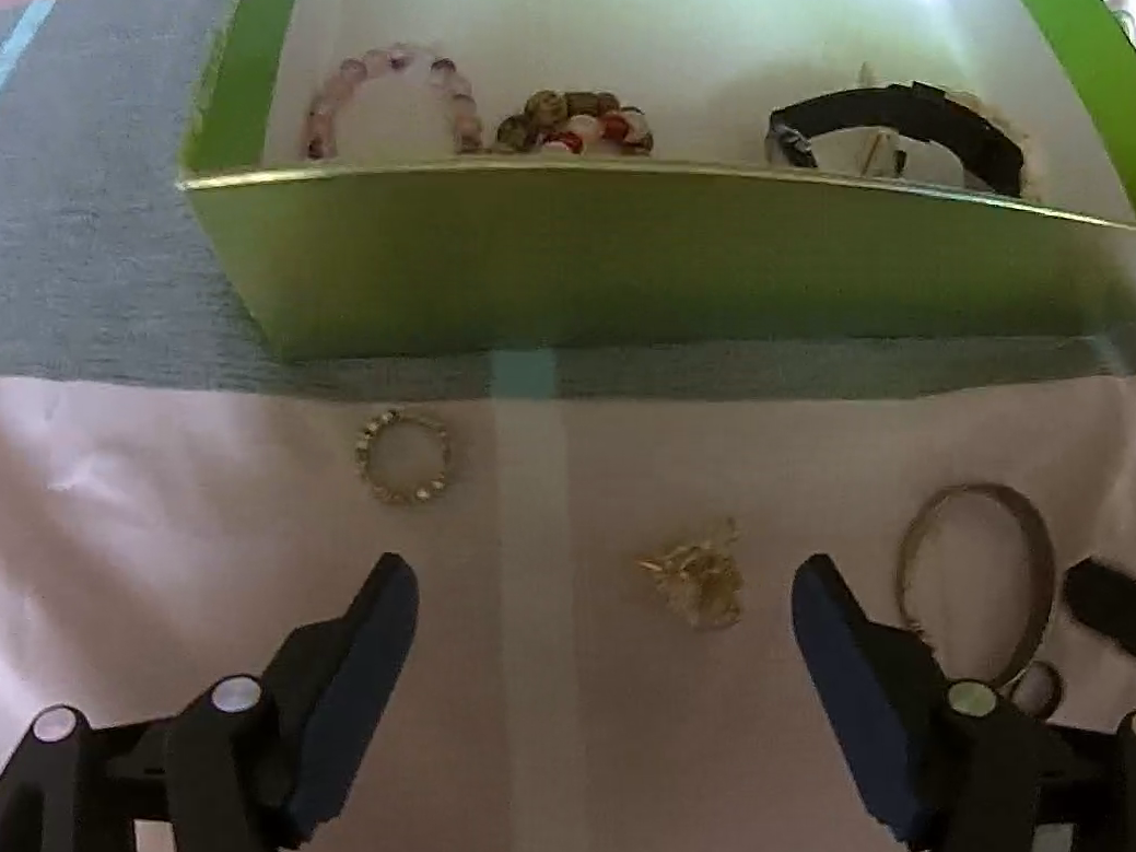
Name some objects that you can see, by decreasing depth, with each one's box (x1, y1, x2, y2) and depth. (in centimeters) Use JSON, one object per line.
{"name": "small beaded ring", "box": [495, 90, 654, 155], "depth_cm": 17.3}
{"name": "brown bangle bracelet", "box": [893, 482, 1062, 715], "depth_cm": 16.9}
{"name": "small beaded ring", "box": [304, 43, 484, 160], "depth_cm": 16.7}
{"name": "black wristband", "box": [766, 82, 1024, 198], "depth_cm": 16.4}

